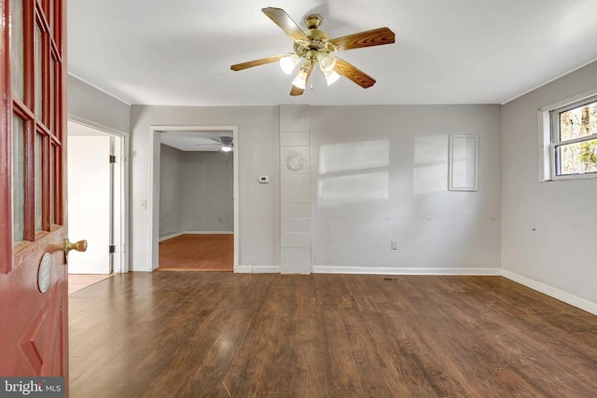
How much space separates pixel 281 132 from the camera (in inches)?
157

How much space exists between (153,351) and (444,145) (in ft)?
13.6

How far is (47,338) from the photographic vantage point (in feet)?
2.46

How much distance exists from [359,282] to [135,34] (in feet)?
11.5

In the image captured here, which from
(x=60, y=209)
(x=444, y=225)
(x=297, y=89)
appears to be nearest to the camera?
(x=60, y=209)

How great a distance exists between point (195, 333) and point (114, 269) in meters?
2.42

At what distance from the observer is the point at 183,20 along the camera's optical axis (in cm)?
207

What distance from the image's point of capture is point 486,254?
3959mm

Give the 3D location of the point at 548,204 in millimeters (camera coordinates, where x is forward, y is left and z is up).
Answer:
(3213, -2889, -65)

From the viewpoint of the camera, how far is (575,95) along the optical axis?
289 cm

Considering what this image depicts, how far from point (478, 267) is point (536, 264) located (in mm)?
695

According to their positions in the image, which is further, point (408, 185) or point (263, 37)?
point (408, 185)

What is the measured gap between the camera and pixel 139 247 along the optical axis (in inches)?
159

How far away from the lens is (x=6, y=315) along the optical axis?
503 mm

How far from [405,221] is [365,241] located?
648 mm

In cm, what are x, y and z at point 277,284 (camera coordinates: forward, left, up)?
(352, 27, -109)

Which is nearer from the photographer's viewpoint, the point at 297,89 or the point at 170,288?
the point at 297,89

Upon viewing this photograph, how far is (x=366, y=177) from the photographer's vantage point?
403 centimetres

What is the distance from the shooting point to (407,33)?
7.28ft

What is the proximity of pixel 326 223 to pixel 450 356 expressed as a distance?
2.31 meters

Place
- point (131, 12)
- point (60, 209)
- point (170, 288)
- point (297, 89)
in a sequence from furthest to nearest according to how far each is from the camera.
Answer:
point (170, 288) > point (297, 89) > point (131, 12) > point (60, 209)

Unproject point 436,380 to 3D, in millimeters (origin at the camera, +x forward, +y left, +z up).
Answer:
(1703, -845, -1117)

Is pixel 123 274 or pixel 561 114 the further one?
pixel 123 274
